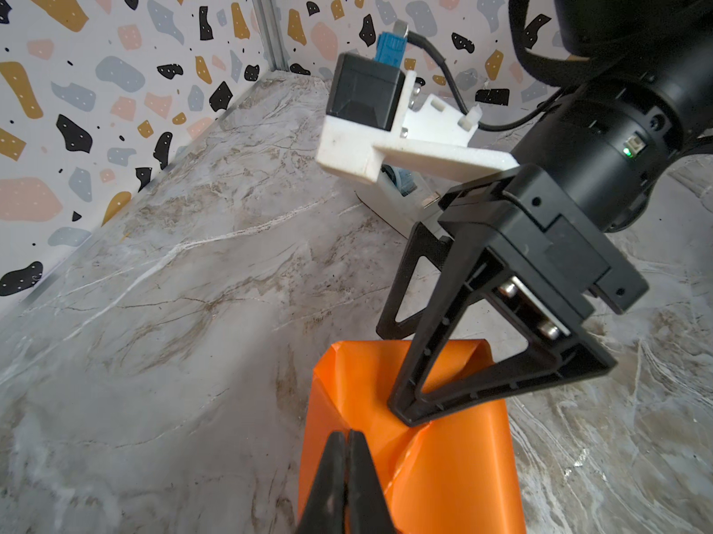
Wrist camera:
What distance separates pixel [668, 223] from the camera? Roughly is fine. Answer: 355 millimeters
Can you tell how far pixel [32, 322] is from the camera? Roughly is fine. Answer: 315 millimeters
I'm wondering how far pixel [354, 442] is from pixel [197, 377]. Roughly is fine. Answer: 247 millimeters
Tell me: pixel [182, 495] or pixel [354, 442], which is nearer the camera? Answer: Pixel [354, 442]
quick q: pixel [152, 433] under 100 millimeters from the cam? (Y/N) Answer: N
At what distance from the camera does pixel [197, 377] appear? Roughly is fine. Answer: 275 millimeters
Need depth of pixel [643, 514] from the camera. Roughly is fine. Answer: 210 millimeters
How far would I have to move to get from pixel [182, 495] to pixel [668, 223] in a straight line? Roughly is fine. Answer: 555 millimeters
